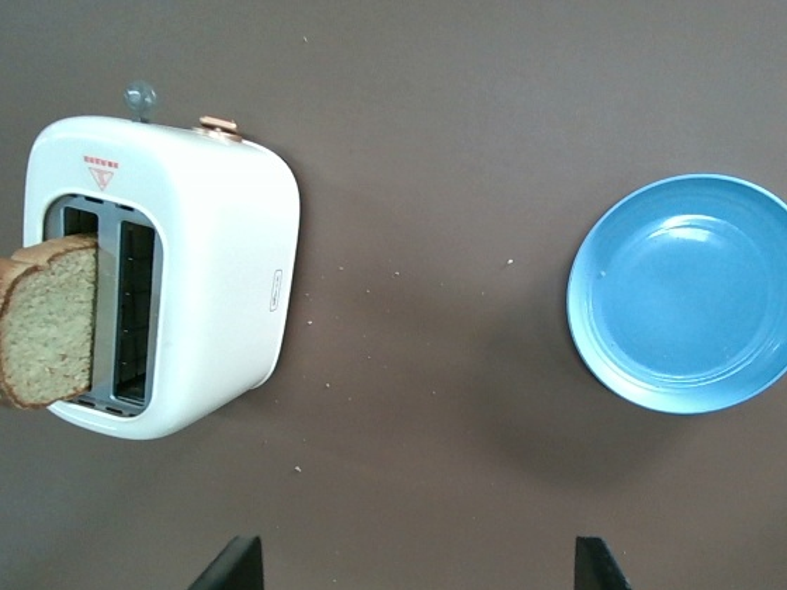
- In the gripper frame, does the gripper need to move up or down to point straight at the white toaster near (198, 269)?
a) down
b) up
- b
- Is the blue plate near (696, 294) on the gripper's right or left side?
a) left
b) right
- b
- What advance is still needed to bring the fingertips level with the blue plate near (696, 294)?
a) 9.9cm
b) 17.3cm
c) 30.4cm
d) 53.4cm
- c
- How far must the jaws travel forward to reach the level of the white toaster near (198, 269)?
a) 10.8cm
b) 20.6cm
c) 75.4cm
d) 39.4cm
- b
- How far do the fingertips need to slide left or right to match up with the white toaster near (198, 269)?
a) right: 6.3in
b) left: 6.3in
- b
